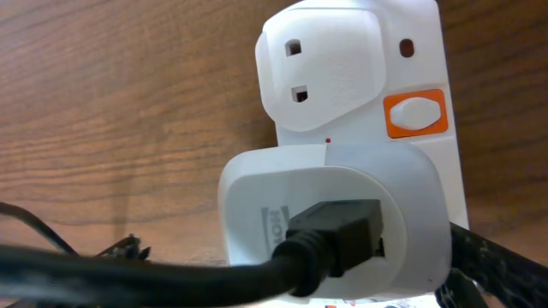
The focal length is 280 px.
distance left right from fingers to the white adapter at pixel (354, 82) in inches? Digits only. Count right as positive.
1.2
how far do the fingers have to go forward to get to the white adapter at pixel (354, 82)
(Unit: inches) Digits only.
1.2
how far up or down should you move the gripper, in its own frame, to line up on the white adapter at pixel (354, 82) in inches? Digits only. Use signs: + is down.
-2.1
